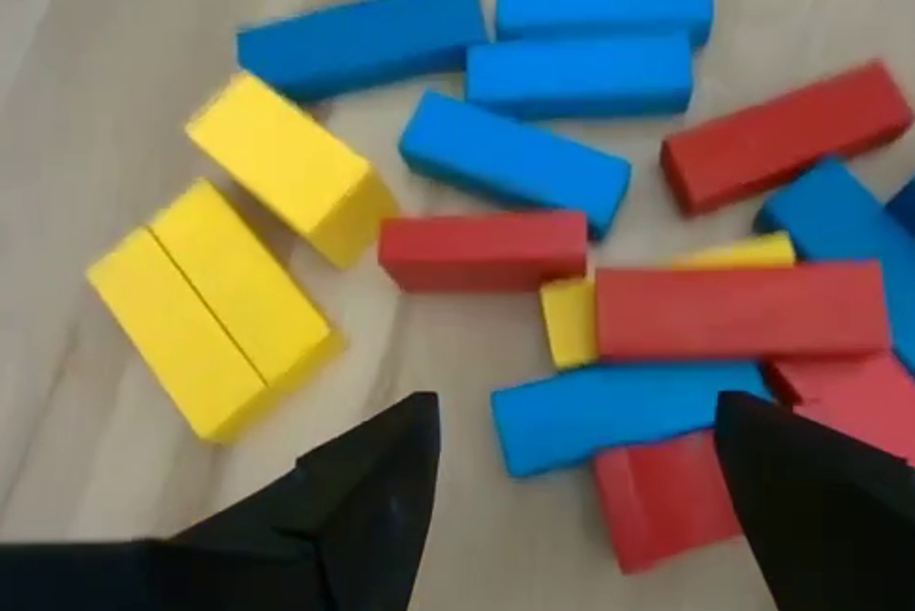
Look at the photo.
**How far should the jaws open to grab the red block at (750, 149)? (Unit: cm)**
2.5

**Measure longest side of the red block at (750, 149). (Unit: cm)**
7.7

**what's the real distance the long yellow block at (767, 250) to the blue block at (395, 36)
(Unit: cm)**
14.7

